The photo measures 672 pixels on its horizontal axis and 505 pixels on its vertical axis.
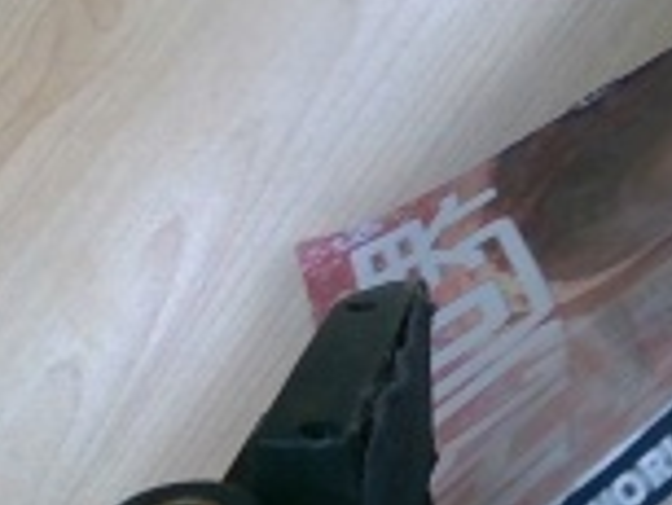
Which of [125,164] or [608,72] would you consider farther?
[125,164]

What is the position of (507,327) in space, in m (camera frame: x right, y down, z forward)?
(0.026, 0.011, 0.142)

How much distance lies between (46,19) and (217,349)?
0.11 meters

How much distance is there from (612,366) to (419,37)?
208mm

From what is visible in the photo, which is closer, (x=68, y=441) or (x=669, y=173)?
(x=669, y=173)

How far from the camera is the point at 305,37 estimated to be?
0.29 m

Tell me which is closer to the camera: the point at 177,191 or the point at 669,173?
the point at 669,173

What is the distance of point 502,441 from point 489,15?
0.680ft

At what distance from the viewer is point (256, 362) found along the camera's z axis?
28.0cm

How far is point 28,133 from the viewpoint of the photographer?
30.1cm

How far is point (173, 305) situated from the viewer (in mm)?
287

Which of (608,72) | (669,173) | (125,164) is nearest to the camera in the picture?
(669,173)

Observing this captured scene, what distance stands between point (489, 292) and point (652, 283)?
6.4 centimetres

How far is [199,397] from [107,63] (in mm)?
102

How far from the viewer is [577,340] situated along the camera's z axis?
0.11m

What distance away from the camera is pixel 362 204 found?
0.922 ft

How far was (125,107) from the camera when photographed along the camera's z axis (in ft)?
0.98

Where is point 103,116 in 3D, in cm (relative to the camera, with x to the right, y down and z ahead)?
(-6.5, -3.9, 29.8)

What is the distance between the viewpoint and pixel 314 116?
28.7 cm

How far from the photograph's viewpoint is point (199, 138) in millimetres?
292

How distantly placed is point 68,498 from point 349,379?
22.3cm

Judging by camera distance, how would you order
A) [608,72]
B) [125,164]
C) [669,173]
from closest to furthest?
[669,173]
[608,72]
[125,164]

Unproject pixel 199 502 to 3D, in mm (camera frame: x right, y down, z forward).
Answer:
(-10, 19, 73)
